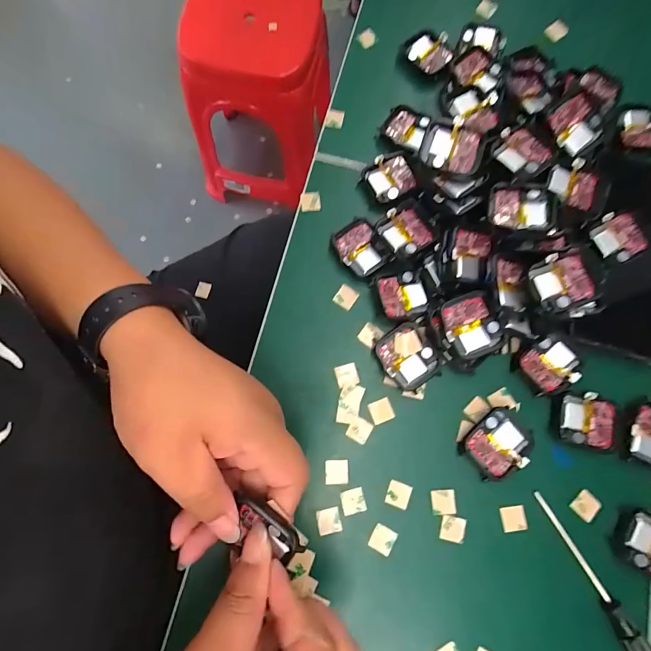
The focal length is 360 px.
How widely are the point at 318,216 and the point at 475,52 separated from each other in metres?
0.195

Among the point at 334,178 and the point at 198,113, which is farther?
the point at 198,113

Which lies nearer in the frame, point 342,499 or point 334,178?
point 342,499

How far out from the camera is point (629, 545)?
236 mm

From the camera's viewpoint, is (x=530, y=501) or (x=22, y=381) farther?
(x=530, y=501)

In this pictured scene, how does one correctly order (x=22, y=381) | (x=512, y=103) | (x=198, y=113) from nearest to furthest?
(x=22, y=381), (x=512, y=103), (x=198, y=113)

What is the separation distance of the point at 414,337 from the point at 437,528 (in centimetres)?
13.1

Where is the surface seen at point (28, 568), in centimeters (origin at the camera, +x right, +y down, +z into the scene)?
(-14.9, 12.1, 18.0)

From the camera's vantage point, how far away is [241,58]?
36.96 inches

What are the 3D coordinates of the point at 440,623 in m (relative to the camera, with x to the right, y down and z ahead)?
(0.074, 0.191, 0.230)

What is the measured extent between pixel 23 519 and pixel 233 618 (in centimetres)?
11.6

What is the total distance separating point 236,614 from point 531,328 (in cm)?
24.5

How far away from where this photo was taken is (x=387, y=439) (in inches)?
10.05

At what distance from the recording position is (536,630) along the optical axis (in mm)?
230

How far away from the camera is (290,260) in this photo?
290 millimetres

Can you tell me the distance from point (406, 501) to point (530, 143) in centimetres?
26.8

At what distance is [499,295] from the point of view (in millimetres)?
238

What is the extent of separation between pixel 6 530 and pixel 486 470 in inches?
10.78

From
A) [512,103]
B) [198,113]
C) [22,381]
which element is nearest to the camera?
[22,381]

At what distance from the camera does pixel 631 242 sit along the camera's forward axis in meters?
0.268

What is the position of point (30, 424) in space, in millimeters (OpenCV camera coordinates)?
(-154, 52, 187)

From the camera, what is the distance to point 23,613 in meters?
0.176

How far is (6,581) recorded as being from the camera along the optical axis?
6.78 inches
